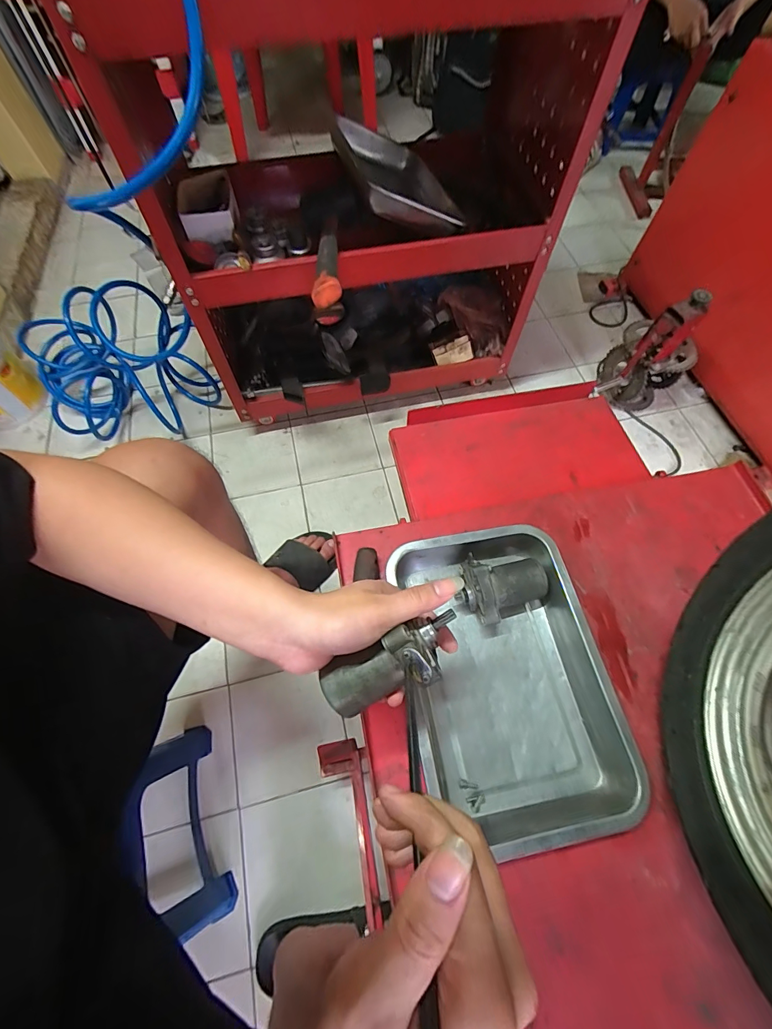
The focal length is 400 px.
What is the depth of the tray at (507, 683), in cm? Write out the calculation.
Edges: (471, 532), (550, 851)
Physical span ~ 36.7 cm
Span in the image = sqrt((550 - 471)**2 + (851 - 532)**2) = 329 px
Depth = focal length * physical span / span in the image = 400 * 36.7 / 329 = 44.6 cm
